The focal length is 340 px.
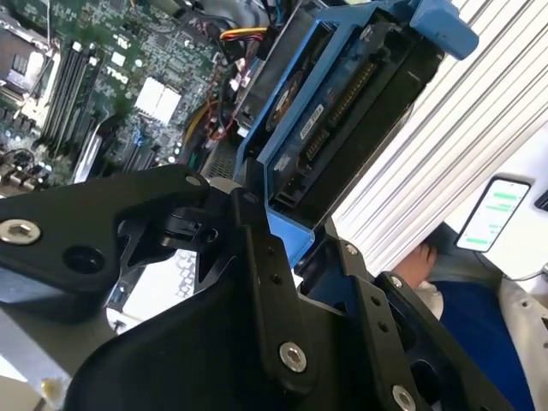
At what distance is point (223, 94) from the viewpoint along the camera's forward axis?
36.8 cm

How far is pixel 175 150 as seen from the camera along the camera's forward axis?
17.56 inches

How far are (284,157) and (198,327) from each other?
82mm

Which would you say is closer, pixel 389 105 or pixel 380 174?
pixel 389 105

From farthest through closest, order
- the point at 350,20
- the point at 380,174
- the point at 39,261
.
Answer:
the point at 380,174 > the point at 350,20 > the point at 39,261

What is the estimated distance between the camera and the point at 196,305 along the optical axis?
0.245 ft

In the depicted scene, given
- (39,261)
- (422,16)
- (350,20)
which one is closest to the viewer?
(39,261)

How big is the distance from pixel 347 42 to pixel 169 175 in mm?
82

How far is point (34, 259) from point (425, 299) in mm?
931

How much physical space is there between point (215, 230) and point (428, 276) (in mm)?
936

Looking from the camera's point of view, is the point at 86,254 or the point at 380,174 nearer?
the point at 86,254

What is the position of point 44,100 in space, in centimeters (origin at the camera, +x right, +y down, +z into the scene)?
(-28.3, -12.9, 41.6)

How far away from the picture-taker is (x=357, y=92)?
0.375 ft

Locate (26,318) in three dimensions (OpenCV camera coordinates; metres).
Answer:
(-0.045, 0.021, 0.061)

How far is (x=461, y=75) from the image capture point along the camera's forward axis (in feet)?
1.400

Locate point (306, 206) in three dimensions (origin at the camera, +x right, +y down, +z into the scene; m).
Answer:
(0.013, 0.001, 0.129)

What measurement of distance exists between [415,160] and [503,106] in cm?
12.7

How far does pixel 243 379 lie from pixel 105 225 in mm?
44

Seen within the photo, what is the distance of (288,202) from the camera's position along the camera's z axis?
0.423 feet

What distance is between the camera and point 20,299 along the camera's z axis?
2.40 inches

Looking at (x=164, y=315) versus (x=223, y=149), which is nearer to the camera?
(x=164, y=315)

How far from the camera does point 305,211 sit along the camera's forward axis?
0.425 ft

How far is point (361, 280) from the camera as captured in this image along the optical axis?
0.098m
